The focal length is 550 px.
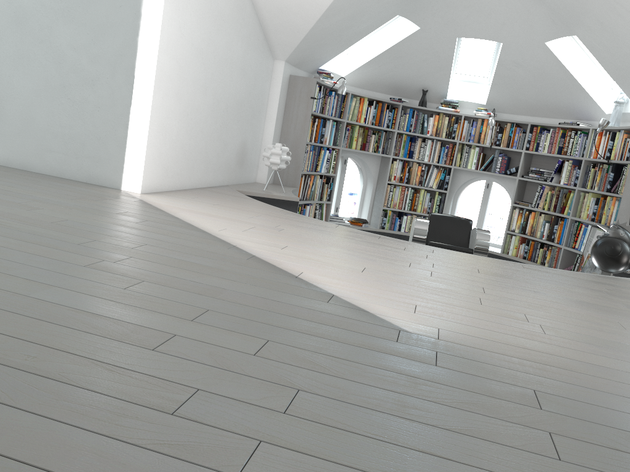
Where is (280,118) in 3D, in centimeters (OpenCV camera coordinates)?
(-42, -124, 672)

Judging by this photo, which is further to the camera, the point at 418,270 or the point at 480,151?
the point at 480,151

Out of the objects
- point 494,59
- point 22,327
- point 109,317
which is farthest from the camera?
point 494,59

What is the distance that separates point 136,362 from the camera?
1349 mm

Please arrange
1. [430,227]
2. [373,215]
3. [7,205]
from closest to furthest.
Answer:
[7,205] → [430,227] → [373,215]

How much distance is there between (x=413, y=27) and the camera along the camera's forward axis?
694cm

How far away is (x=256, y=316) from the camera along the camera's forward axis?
1832 mm

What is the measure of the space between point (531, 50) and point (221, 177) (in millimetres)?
4205

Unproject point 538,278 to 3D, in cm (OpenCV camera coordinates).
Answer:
(140, 37, 341)

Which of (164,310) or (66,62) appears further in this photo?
(66,62)

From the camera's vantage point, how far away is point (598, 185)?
6.67m

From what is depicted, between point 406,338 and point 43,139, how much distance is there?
3599 millimetres

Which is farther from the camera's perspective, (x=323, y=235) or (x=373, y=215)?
(x=373, y=215)

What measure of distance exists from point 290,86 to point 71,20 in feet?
9.93

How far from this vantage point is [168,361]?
138 cm

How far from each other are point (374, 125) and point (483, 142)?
1.62 m

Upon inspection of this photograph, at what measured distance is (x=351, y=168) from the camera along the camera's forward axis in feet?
92.7

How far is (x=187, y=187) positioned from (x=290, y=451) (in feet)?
13.2

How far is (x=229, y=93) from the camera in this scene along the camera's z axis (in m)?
5.37

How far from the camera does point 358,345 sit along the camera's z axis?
5.67 feet

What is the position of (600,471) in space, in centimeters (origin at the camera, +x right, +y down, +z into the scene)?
(63, 56, 120)

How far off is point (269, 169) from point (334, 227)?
2775 mm

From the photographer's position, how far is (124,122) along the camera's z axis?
4117 millimetres
